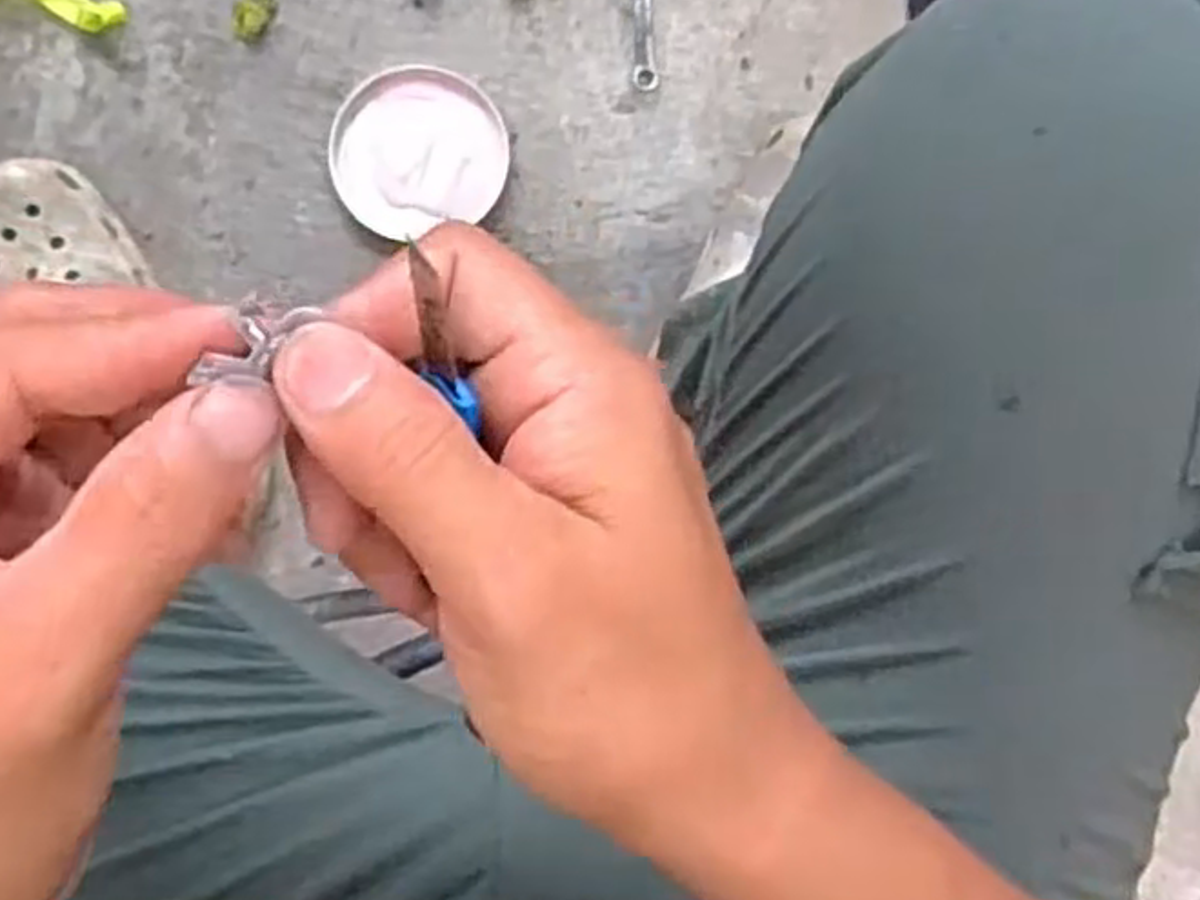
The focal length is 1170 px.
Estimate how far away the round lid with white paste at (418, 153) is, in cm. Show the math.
Endpoints: (326, 153), (511, 153)
Physical span ≈ 11.5 cm
Span in pixels = 511 - 326 = 185 px
Depth = focal length * physical span / span in pixels = 1170 * 11.5 / 185 = 72.7 cm
